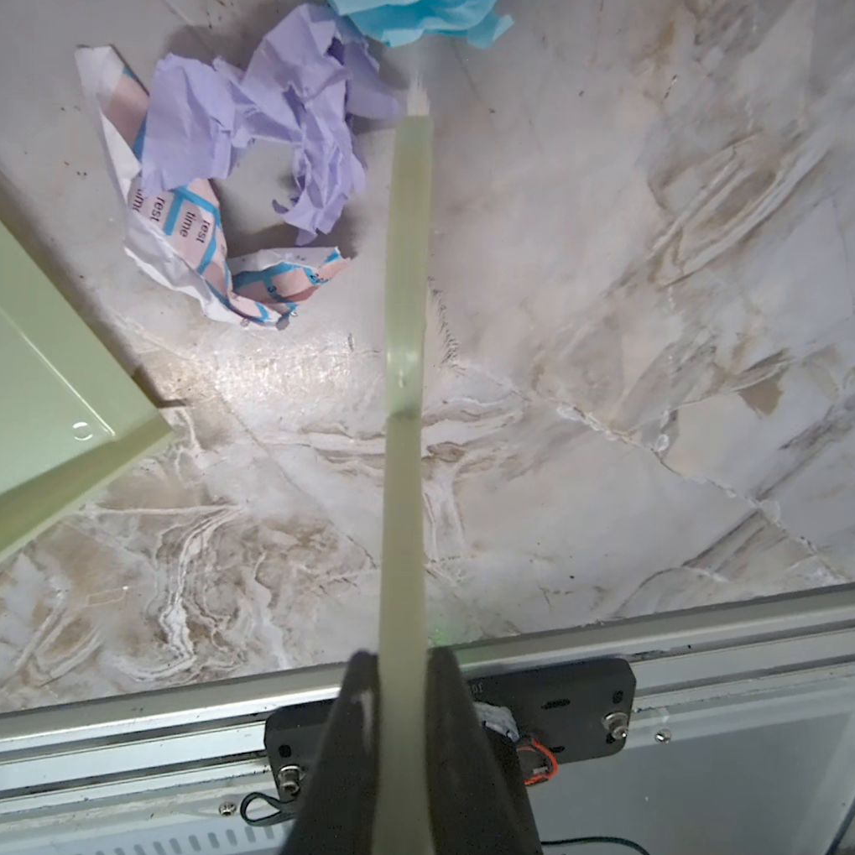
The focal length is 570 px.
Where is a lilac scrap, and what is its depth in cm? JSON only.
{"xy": [310, 80], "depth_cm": 16.8}
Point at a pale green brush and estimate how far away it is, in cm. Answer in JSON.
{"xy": [400, 797], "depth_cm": 7.3}
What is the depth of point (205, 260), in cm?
18.5
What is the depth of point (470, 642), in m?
0.289
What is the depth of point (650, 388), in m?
0.236
